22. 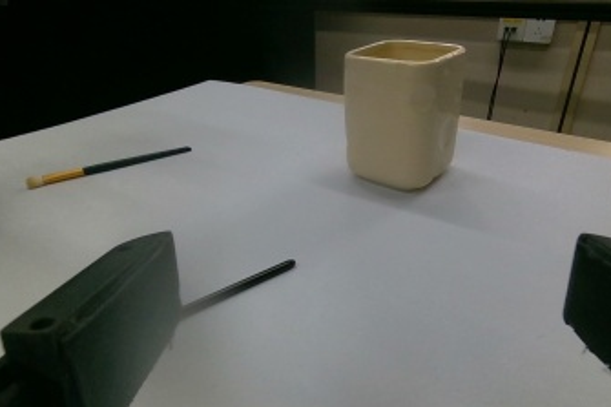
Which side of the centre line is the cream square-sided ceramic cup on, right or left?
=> right
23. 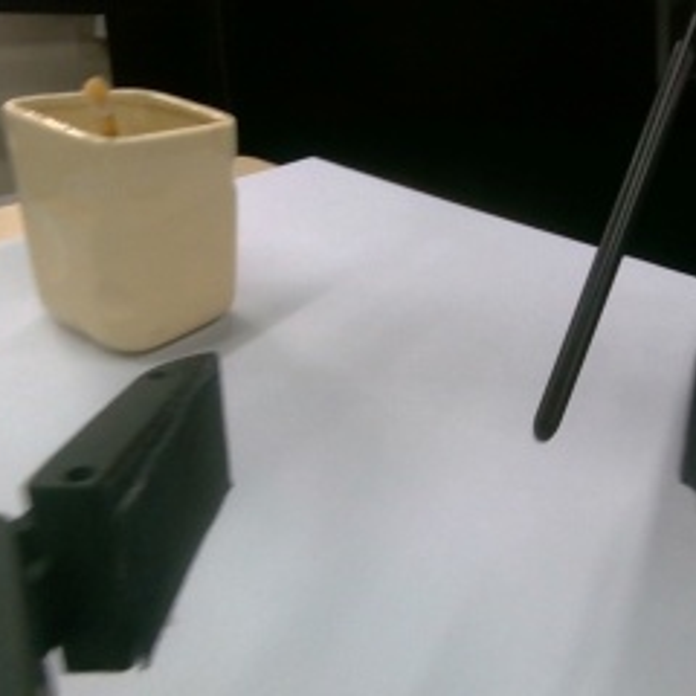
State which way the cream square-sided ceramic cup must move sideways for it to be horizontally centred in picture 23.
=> right
